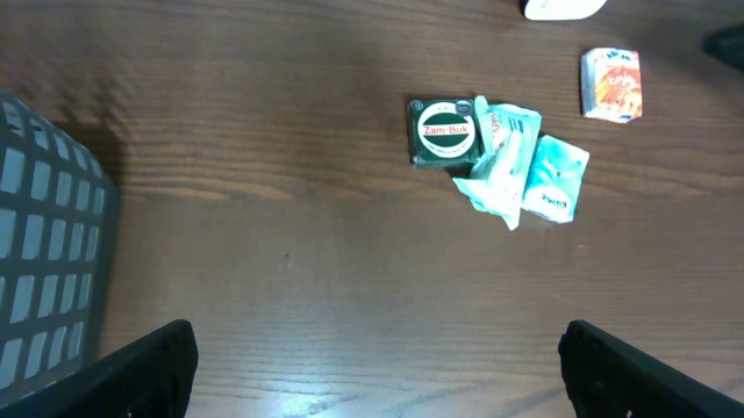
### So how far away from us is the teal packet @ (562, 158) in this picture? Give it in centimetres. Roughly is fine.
Roughly 36 cm.

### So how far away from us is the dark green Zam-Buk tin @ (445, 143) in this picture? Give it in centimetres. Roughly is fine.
Roughly 36 cm.

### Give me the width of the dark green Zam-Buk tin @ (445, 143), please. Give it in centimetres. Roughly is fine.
Roughly 6 cm.

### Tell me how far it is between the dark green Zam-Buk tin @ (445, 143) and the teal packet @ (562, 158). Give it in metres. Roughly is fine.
Roughly 0.11 m.

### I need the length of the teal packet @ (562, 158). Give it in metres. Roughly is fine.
Roughly 0.08 m.

